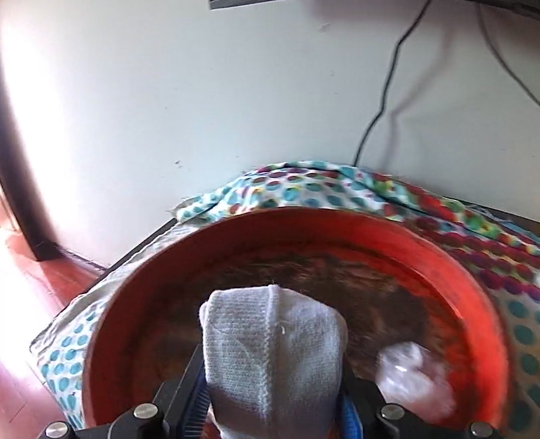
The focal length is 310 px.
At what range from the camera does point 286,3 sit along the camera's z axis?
1.363 ft

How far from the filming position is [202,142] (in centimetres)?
64.1

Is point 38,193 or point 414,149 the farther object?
point 38,193

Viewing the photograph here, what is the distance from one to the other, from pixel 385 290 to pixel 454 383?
0.372ft

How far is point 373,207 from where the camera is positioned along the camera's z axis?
0.384 m

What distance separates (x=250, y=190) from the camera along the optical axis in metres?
0.448

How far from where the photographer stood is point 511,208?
0.382m

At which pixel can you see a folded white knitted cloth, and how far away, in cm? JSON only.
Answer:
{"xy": [274, 365], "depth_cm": 7.9}

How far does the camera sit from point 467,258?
0.985ft

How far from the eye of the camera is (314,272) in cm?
30.4

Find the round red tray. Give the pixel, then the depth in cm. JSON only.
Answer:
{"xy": [490, 320], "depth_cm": 18.2}

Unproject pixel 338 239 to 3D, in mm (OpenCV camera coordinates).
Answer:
(77, 22, 338)

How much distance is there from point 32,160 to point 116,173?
31.47 inches

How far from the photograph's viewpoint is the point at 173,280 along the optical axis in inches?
11.88

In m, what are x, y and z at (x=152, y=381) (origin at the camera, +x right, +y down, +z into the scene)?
(-0.093, 0.123, 0.205)

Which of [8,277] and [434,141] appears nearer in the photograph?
[434,141]

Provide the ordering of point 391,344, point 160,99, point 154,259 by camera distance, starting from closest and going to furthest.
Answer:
point 391,344, point 154,259, point 160,99

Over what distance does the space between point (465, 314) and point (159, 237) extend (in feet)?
2.078

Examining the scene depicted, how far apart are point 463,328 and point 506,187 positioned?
298 millimetres
